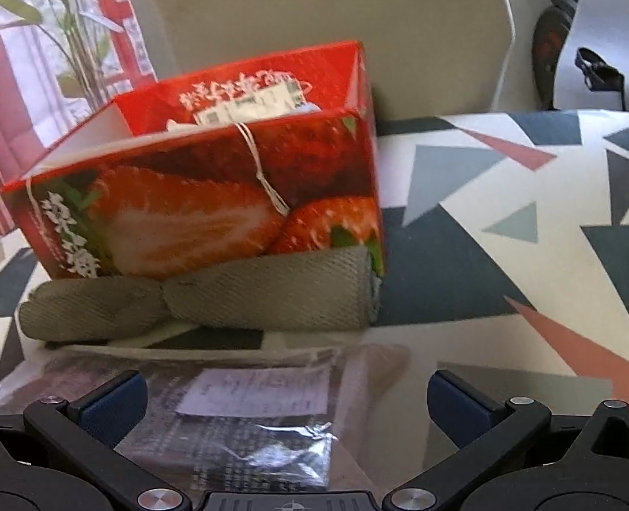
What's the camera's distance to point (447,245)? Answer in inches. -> 12.7 inches.
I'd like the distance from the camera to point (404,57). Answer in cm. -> 48.3 centimeters.
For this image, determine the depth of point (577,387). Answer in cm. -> 20.2 centimeters.
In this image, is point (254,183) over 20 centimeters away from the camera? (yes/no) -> Yes.
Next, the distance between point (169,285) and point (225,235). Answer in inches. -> 2.3 inches.
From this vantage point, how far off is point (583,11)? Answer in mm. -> 913 millimeters.
